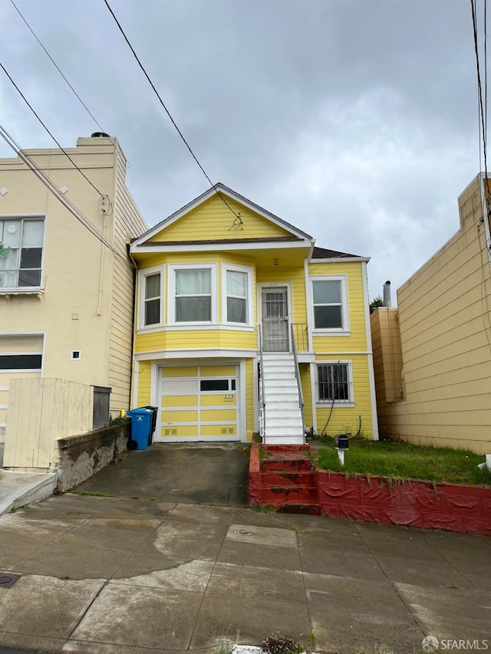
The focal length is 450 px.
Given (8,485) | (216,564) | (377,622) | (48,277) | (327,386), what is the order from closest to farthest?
(377,622), (216,564), (8,485), (48,277), (327,386)

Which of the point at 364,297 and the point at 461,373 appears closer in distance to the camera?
the point at 461,373

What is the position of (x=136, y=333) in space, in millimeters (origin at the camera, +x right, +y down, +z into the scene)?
(-3167, 178, 12953)

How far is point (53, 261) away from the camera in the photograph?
38.1 feet

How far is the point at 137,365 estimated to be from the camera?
12758 mm

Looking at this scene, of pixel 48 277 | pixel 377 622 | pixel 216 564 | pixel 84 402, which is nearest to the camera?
pixel 377 622

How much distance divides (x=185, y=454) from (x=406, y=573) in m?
6.42

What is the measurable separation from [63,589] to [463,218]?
9.21 metres

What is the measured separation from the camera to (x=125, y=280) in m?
12.6

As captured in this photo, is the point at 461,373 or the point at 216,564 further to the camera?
the point at 461,373

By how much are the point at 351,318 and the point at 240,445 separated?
17.5 feet

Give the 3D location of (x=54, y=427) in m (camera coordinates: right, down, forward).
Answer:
(-3.19, 1.68, 7.46)

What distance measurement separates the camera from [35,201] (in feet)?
39.1

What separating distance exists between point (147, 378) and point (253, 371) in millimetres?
3016

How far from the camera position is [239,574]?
4.61m

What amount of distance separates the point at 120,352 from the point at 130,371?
3.28 feet

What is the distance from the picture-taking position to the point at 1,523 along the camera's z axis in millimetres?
5629

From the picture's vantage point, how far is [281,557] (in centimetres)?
523

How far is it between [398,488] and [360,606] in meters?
3.22

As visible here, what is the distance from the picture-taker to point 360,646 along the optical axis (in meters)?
3.44

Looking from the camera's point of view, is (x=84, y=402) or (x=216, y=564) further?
(x=84, y=402)

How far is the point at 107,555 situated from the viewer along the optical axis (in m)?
4.83

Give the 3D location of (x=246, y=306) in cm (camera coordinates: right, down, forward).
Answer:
(3, -59, 1280)
